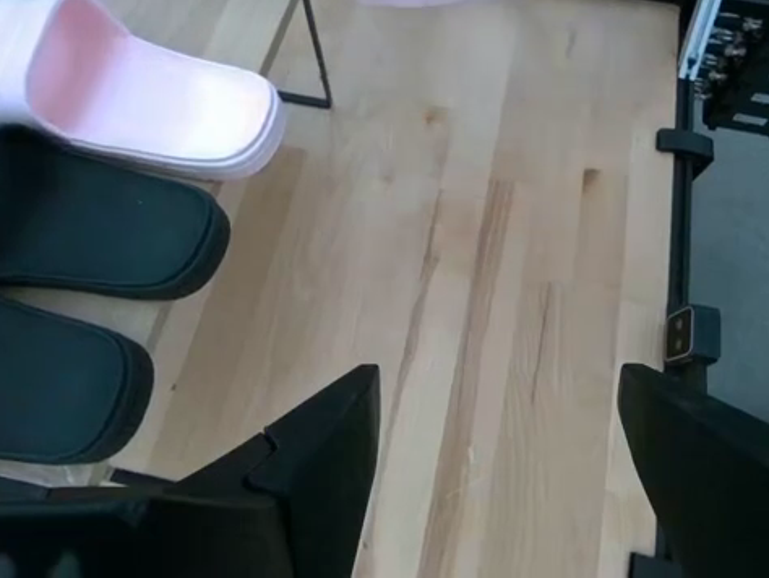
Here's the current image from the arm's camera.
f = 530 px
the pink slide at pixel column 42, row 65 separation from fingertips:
37.2 cm
